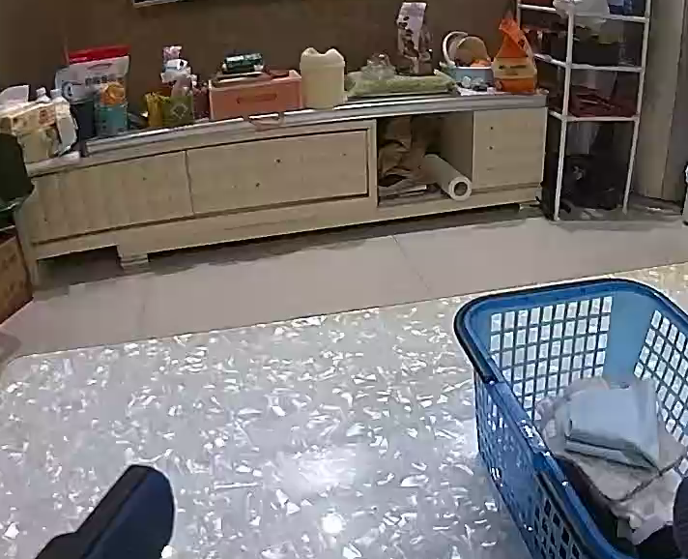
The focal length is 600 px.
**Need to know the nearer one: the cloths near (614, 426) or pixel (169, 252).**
the cloths near (614, 426)

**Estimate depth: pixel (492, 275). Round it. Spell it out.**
five feet

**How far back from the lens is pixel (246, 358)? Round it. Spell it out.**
two feet

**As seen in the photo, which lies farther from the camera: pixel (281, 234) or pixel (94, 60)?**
pixel (281, 234)

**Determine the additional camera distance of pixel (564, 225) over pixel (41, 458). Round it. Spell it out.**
four feet

